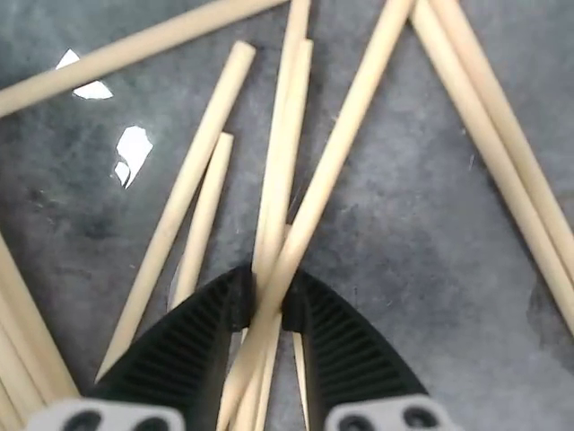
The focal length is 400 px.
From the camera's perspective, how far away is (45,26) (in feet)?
0.325

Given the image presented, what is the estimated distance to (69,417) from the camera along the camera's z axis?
0.230 ft

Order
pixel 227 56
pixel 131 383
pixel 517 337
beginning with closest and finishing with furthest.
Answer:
pixel 131 383
pixel 227 56
pixel 517 337

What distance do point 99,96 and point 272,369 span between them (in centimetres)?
9.5

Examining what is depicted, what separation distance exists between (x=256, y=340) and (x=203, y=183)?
1.95 inches

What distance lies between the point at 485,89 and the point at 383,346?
0.227 ft

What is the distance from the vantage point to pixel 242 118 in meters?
0.108

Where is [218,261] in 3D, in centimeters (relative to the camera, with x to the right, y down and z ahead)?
(-2.3, 1.4, 12.1)

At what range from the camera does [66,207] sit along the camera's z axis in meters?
0.115

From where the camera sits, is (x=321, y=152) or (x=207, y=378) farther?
(x=321, y=152)

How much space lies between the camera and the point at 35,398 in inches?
4.91

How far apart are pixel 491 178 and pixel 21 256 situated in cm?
13.7

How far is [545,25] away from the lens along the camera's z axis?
9.9 cm

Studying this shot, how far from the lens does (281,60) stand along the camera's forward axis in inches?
4.09

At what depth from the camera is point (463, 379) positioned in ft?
0.439

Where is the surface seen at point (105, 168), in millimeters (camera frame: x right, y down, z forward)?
(-52, -13, 111)

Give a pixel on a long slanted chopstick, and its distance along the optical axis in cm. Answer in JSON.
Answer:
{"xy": [332, 162], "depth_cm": 10.7}

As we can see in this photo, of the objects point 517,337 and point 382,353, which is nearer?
point 382,353
